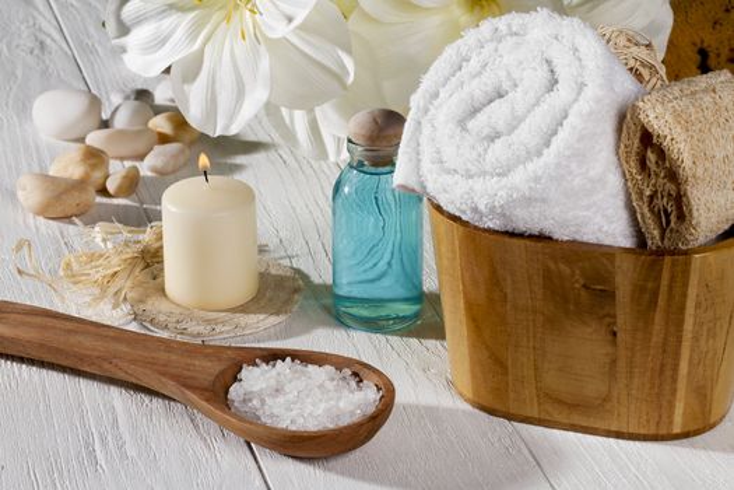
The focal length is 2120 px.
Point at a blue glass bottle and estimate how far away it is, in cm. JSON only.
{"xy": [375, 244], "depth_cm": 113.3}
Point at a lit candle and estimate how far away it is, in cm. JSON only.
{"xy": [210, 241], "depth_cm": 112.6}
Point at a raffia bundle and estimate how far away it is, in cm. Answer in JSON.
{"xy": [99, 263], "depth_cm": 116.5}
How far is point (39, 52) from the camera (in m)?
1.475
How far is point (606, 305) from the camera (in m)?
1.004
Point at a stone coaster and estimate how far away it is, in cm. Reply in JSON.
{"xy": [217, 321], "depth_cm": 113.1}
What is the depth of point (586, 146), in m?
0.969
